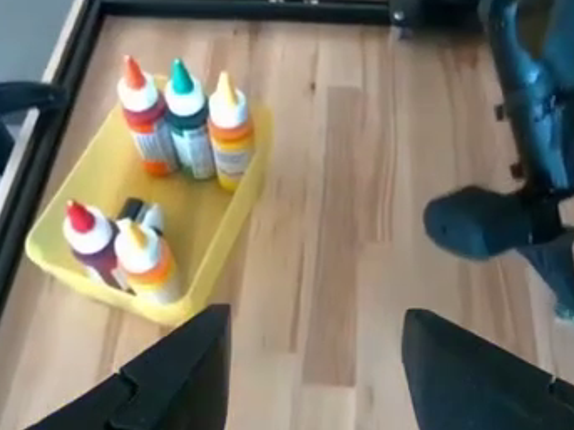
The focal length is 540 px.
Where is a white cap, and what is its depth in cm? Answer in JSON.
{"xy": [138, 238], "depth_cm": 33.4}
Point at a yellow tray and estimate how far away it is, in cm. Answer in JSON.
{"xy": [205, 211], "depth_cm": 46.3}
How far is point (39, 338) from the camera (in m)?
0.415
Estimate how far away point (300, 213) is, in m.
0.463
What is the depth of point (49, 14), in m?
1.890
